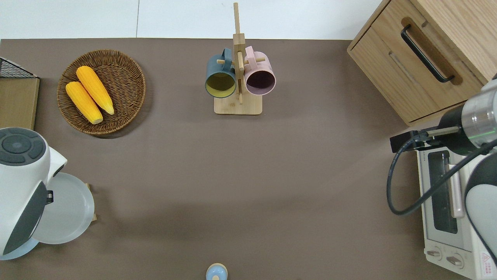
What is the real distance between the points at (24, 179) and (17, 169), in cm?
1.8
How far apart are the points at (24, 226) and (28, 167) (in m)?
0.08
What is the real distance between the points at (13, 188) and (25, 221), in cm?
5.1
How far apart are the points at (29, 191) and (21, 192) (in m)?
0.01
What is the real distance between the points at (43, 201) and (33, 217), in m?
0.03
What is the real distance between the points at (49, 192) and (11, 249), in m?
0.26
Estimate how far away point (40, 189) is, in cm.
41.4
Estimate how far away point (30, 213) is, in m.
0.39
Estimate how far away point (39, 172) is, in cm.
40.1
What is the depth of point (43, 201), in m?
0.41
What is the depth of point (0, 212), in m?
0.36
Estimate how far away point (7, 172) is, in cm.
36.5
